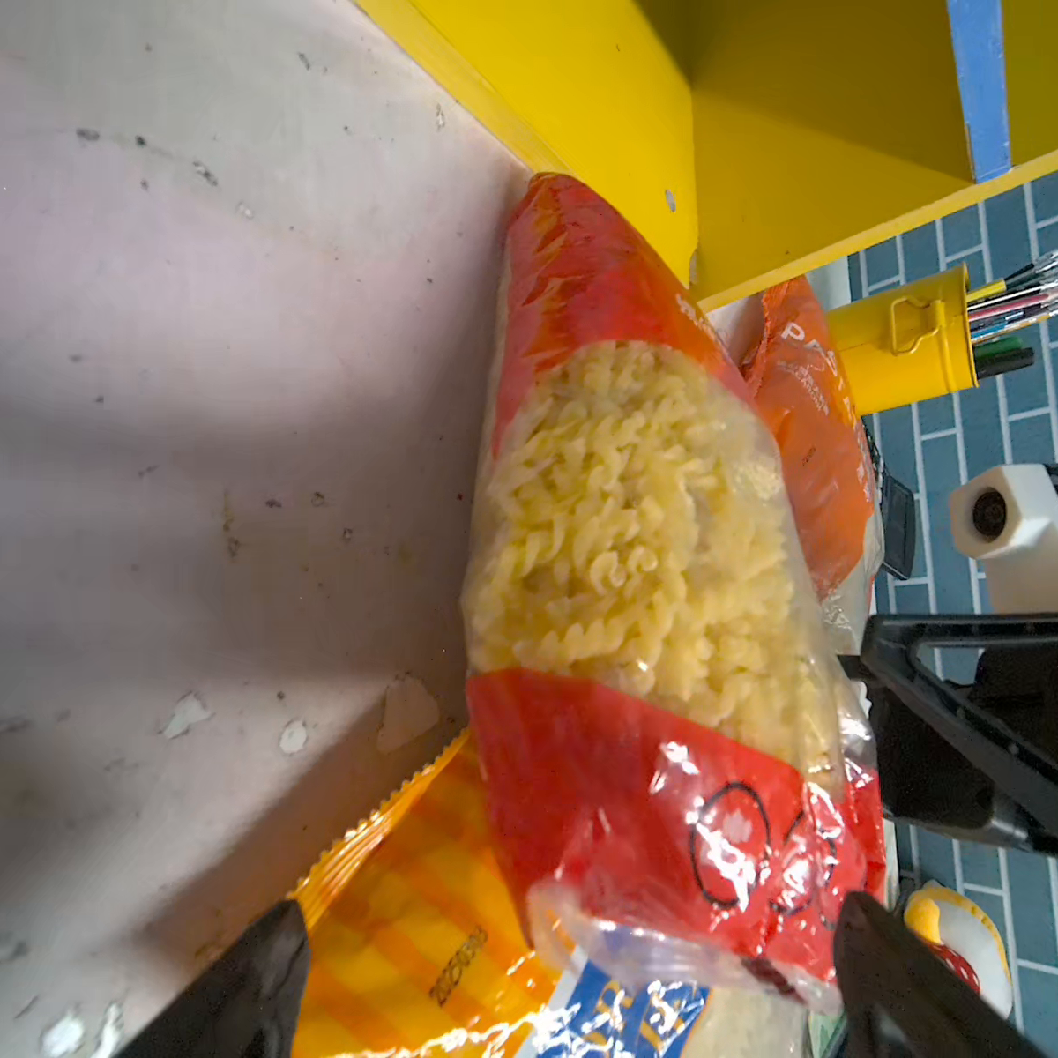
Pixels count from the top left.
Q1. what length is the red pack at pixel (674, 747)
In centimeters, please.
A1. It measures roughly 21.1 centimeters.

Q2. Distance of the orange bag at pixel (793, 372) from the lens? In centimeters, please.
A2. Approximately 34.9 centimeters.

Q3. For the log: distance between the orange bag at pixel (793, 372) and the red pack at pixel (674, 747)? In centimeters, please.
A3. Looks like 30.3 centimeters.

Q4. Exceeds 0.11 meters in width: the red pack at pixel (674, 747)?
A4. No

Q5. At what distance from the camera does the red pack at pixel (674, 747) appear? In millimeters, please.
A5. About 107 millimeters.

